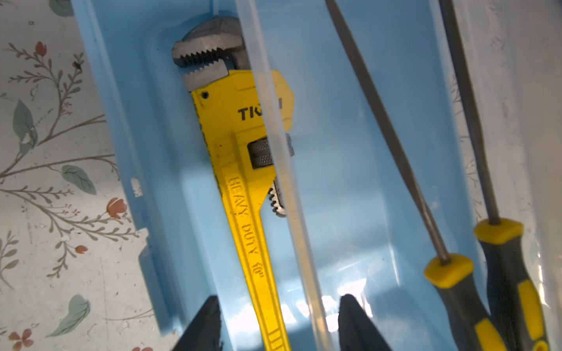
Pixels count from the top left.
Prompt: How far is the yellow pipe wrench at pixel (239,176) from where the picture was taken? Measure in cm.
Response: 16.1 cm.

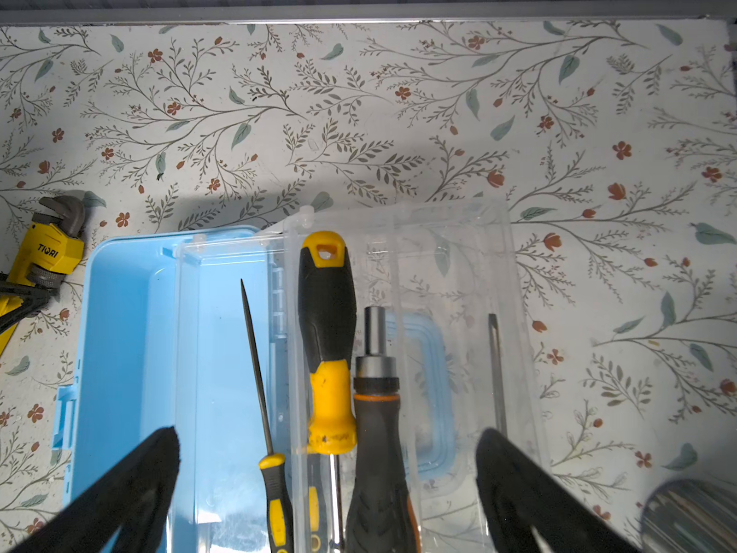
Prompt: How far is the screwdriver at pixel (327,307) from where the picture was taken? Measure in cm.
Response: 16.0 cm.

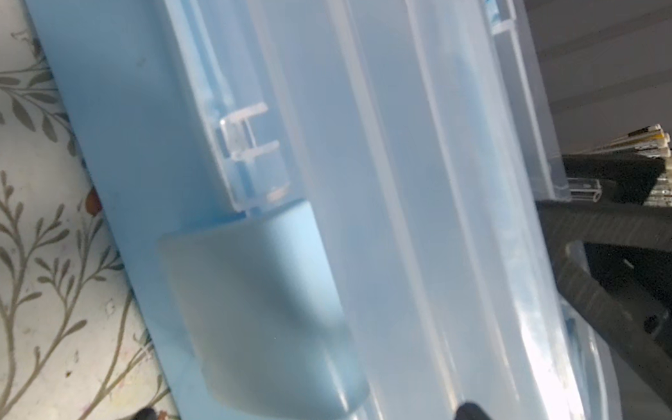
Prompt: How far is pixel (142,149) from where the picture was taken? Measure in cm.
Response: 11.5 cm.

